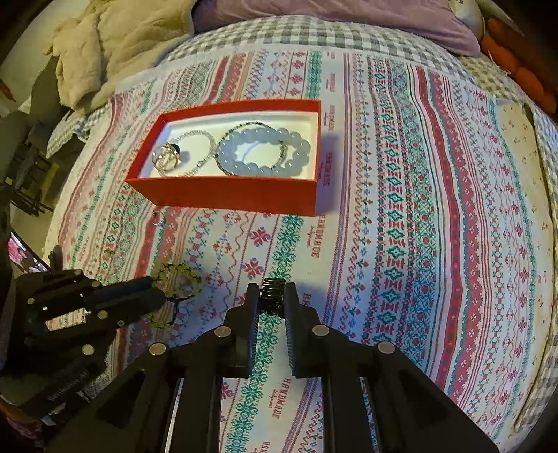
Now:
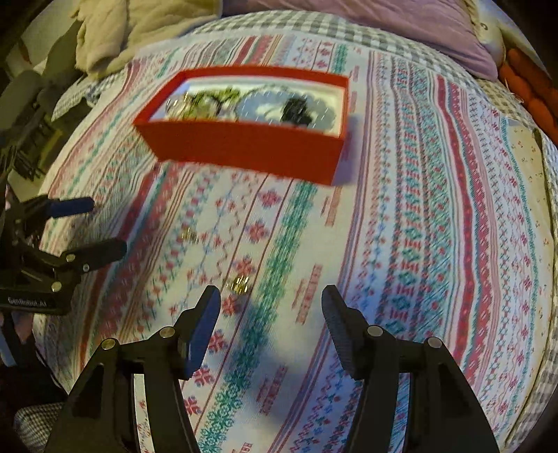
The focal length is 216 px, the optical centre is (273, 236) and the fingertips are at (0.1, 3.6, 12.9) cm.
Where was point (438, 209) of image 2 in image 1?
[422, 221]
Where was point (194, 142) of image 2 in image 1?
[185, 193]
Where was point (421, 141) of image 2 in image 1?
[403, 148]
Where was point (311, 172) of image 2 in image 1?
[294, 208]
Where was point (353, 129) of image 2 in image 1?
[333, 148]
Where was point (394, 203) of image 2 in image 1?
[376, 224]
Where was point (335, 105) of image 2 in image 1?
[309, 135]
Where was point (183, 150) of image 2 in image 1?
[176, 198]
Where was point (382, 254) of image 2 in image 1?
[366, 277]
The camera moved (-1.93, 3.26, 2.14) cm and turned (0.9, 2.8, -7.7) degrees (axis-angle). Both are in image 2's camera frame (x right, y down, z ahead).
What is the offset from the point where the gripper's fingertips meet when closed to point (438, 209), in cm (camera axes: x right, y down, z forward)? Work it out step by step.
Same point in image 1: (422, 221)
Lens distortion: too large to triangulate
Depth by eye ≈ 16.0 cm
Right of the camera ≈ 15.7 cm
Down from the camera ≈ -2.5 cm
From the fingertips = (right, down, depth) - fingertips = (15.7, -2.5, 16.0) - (0.1, 3.6, 12.9) = (15.6, -6.1, 3.1) cm
Is that point where the fingertips would close? no
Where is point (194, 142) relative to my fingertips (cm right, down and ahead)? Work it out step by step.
Same point in image 1: (185, 193)
Lens distortion: too large to triangulate
Depth by eye ≈ 16.8 cm
Right of the camera ≈ -7.0 cm
Down from the camera ≈ -8.3 cm
From the fingertips = (right, down, depth) - fingertips = (-7.0, -8.3, 16.8) - (0.1, 3.6, 12.9) = (-7.1, -11.9, 3.9) cm
Is that point where the fingertips would close? no
